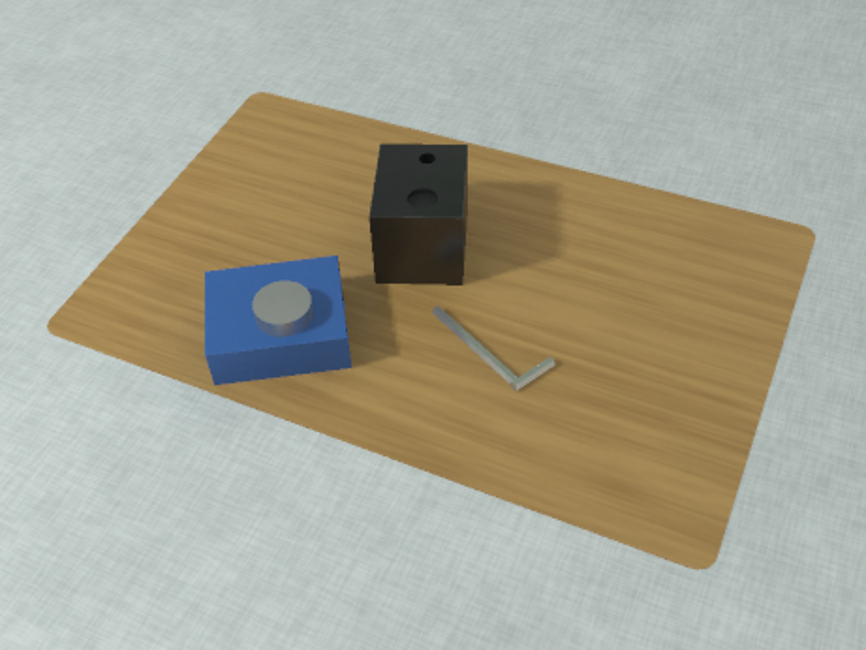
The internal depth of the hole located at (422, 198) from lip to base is 4 mm.
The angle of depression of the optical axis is 48°.
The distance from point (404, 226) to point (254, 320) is 101 mm.
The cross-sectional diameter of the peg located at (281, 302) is 33 mm.
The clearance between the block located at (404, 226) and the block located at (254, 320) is 20 mm.
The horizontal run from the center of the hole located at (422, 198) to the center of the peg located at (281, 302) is 100 mm.
